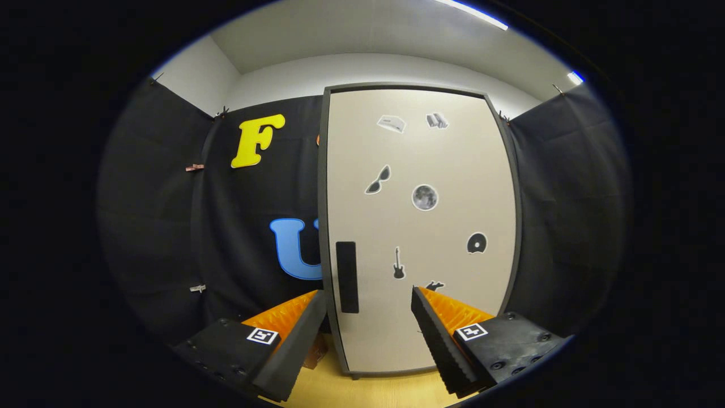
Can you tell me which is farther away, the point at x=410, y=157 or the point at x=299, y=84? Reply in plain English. The point at x=299, y=84 is farther.
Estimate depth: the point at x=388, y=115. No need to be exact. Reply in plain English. Estimated at 31 centimeters.
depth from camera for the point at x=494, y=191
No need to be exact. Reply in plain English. The camera is 28 centimeters from the point at x=494, y=191.
